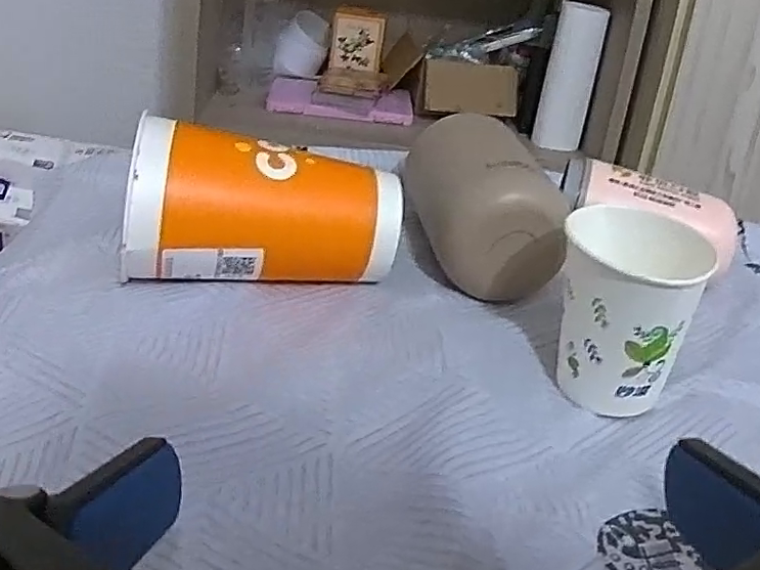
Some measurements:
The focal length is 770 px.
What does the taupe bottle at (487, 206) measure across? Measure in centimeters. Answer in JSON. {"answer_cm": 7.3}
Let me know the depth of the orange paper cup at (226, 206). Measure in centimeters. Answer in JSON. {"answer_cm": 35.9}
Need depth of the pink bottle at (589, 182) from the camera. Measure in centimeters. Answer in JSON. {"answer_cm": 45.2}
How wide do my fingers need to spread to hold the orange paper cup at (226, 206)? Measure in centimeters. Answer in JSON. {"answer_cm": 7.0}
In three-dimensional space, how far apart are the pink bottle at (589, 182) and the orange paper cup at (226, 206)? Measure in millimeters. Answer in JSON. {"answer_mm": 218}
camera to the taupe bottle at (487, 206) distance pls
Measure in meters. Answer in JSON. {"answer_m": 0.390}
